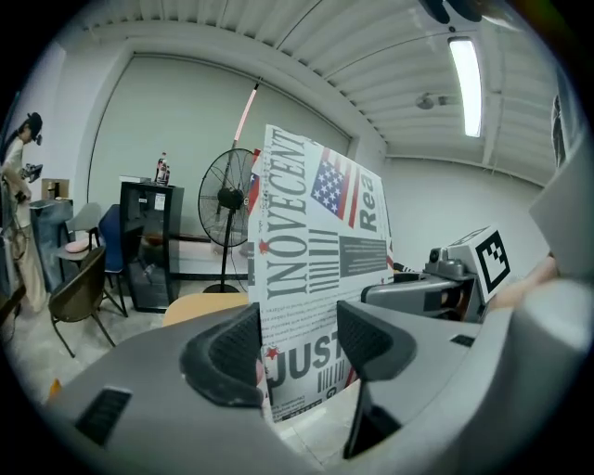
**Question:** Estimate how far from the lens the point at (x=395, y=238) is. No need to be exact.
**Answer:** 225 cm.

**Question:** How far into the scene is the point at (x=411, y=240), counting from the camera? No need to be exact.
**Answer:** 205 cm.

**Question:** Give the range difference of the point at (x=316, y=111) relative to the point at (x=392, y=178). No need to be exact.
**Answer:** -71 cm.

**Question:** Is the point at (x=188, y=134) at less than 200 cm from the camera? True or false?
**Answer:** True.

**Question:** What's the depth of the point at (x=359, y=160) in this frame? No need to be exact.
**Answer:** 210 cm.

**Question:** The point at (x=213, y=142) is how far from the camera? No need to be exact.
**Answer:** 123 cm.

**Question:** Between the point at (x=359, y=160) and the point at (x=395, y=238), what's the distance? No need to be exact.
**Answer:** 153 cm.

